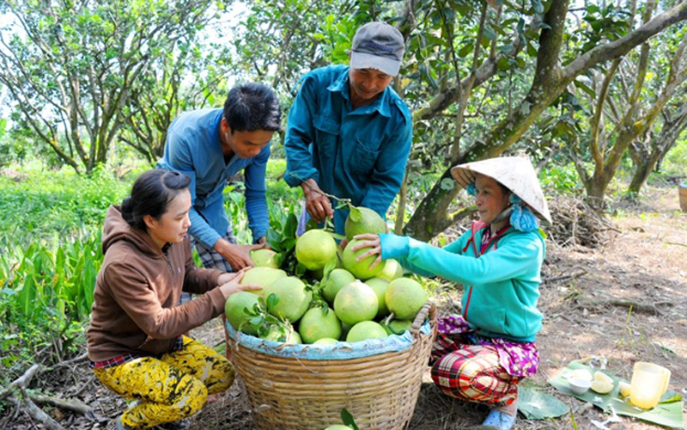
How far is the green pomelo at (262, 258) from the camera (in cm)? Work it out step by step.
Endpoints: (250, 257), (276, 259)
Physical size ≈ 12.1 cm
Apparent size = √((276 - 250)² + (259 - 257)²) = 26 px
Focal length ≈ 520 px
Depth = focal length · physical size / apparent size = 520 · 12.1 / 26 = 242.0 cm
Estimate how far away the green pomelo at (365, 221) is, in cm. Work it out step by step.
Endpoints: (344, 226), (386, 226)
Physical size ≈ 17.9 cm
Apparent size = 386 - 344 = 42 px
Depth = focal length · physical size / apparent size = 520 · 17.9 / 42 = 221.6 cm
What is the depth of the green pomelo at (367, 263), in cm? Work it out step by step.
Endpoints: (345, 247), (378, 275)
Physical size ≈ 17.5 cm
Apparent size = √((378 - 345)² + (275 - 247)²) = 43 px
Depth = focal length · physical size / apparent size = 520 · 17.5 / 43 = 211.6 cm
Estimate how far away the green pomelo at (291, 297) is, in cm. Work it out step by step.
Endpoints: (264, 298), (312, 298)
Physical size ≈ 18.2 cm
Apparent size = 312 - 264 = 48 px
Depth = focal length · physical size / apparent size = 520 · 18.2 / 48 = 197.2 cm
